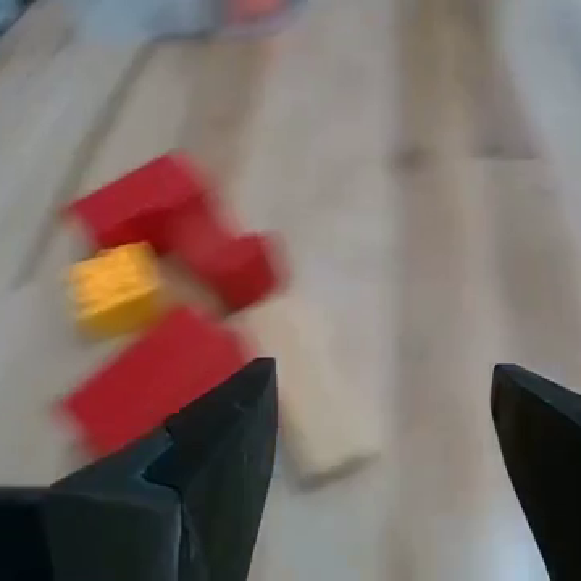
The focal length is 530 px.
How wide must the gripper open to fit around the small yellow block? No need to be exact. Something like 4cm.
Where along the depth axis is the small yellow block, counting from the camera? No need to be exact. Around 23cm.
